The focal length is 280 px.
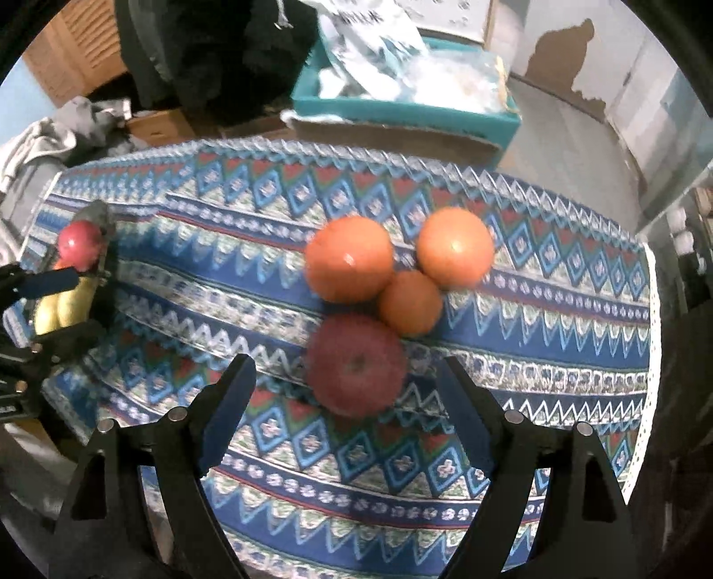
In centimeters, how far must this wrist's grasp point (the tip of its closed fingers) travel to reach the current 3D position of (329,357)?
3.2

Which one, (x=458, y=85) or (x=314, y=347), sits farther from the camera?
(x=458, y=85)

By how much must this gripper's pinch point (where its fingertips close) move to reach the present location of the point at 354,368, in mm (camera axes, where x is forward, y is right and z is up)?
(26, 4, -10)

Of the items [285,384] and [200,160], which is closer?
[285,384]

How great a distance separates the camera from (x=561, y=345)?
0.193 meters

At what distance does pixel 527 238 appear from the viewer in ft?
0.718

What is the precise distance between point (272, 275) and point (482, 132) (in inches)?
14.24

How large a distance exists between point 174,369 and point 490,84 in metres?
0.513

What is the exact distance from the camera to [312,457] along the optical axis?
0.598 feet

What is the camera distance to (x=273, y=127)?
0.590 metres

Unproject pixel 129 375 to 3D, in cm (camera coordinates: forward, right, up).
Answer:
(18.7, -20.0, -8.1)

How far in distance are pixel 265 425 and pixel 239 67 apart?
657mm

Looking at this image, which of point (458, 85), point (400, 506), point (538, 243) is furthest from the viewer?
point (458, 85)

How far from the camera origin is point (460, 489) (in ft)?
0.531

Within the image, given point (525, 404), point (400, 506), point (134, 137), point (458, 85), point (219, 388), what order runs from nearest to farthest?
point (219, 388) < point (400, 506) < point (525, 404) < point (458, 85) < point (134, 137)

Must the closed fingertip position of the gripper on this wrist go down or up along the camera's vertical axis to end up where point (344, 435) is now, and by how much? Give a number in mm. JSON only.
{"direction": "down", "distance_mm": 76}

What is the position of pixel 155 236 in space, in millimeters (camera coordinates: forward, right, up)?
(227, -192, 52)

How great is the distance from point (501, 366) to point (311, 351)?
0.515ft

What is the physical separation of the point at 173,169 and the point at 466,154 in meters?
0.433

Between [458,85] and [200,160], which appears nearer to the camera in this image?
[200,160]

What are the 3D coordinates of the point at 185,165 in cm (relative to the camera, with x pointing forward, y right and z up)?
(24.8, -17.9, 13.8)

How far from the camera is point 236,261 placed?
233mm

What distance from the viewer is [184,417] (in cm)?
6.7

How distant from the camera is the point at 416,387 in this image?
200mm

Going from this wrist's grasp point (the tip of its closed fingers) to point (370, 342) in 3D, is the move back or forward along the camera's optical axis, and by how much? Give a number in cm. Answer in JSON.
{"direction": "forward", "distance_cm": 3.1}

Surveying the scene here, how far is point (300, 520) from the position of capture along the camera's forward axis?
0.154 metres

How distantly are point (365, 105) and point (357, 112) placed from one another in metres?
0.018
